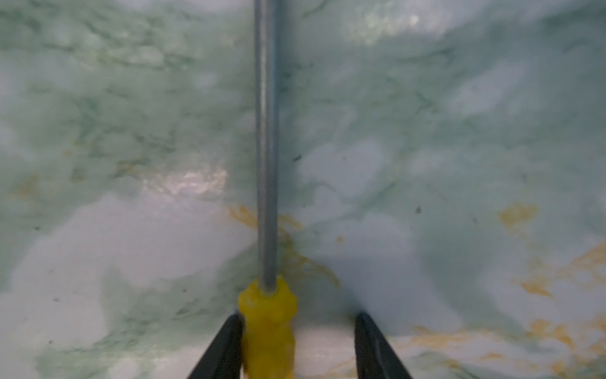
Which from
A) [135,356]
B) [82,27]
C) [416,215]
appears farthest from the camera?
[135,356]

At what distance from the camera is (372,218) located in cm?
8.0

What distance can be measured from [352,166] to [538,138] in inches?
1.80

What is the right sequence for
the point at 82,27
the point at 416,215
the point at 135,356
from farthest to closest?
the point at 135,356 > the point at 416,215 > the point at 82,27

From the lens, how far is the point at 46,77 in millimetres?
60

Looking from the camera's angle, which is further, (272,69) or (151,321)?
(151,321)

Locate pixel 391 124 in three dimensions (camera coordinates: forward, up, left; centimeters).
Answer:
(6.9, 1.5, -2.2)

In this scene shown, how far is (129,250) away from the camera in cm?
8.2

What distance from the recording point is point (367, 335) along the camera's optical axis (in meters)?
0.084

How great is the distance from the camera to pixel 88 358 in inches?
4.08

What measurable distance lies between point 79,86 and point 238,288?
69mm

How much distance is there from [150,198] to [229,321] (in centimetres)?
4.4

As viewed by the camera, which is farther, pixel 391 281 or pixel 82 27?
pixel 391 281

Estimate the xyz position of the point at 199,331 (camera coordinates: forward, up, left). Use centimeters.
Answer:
(9.7, -4.8, 3.8)

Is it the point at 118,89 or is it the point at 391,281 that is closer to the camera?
the point at 118,89

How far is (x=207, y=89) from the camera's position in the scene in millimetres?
63

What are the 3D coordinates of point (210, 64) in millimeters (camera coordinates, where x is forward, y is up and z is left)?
(61, 27, 22)

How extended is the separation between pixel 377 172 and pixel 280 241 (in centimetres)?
3.3

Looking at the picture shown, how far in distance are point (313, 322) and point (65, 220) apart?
8.4 cm

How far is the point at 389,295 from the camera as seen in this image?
0.092 m

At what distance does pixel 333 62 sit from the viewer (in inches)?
2.44

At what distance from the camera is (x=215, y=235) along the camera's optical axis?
0.080 metres
